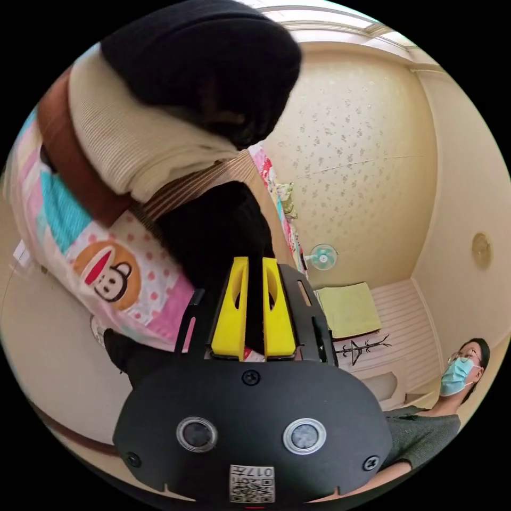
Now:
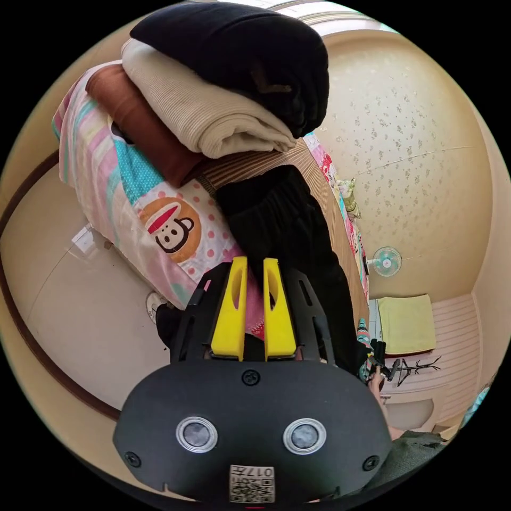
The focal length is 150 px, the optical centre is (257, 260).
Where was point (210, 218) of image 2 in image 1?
[148, 257]
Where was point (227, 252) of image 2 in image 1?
[171, 290]
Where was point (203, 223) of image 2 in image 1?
[141, 265]
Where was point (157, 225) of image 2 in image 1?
[93, 276]
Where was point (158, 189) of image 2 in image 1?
[88, 232]
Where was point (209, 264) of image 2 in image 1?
[155, 307]
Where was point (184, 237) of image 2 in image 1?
[123, 285]
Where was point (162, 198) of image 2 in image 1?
[94, 243]
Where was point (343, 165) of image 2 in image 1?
[283, 169]
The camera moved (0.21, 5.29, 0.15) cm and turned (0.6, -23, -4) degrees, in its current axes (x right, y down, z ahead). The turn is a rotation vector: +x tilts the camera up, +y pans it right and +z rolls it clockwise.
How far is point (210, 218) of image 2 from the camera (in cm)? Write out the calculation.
In image 1: (148, 257)
Lens distortion: too large to triangulate
Depth ≈ 21.3 cm
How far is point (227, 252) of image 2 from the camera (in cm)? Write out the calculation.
In image 1: (171, 290)
Lens distortion: too large to triangulate
Depth ≈ 22.6 cm
